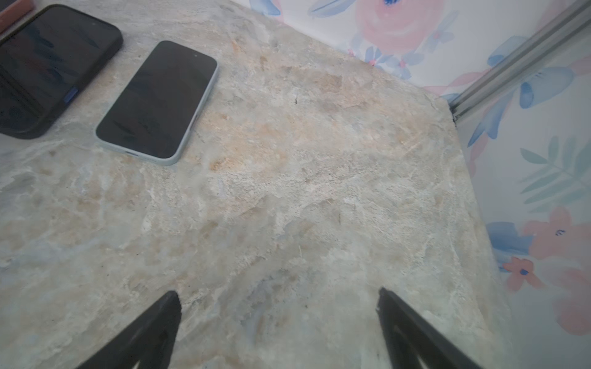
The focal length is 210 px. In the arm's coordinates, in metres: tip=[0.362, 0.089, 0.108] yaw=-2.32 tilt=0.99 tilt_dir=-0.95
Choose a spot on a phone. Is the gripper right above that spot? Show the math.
Phone: at (144, 127)
Going straight down, the gripper lands at: (244, 304)
Offset right in the picture ≈ -0.108 m
Offset up in the picture ≈ 0.143 m
Picture right, in the arm's axes = (cos(yaw), sin(yaw)) = (cos(-2.32), sin(-2.32)) = (-0.681, -0.732)
Picture up, in the arm's axes = (-sin(yaw), cos(yaw)) = (0.732, -0.681)
Move = offset right · picture right + offset up · picture up = -0.108 · (-0.681, -0.732) + 0.143 · (0.732, -0.681) = (0.178, -0.018) m
Goal = tip + move = (0.362, 0.089) + (0.178, -0.018) = (0.540, 0.071) m
Length of the move = √(0.178² + (-0.018)²) = 0.179 m
Lined up (within 0.02 m)? 0.179 ≥ 0.02, so no
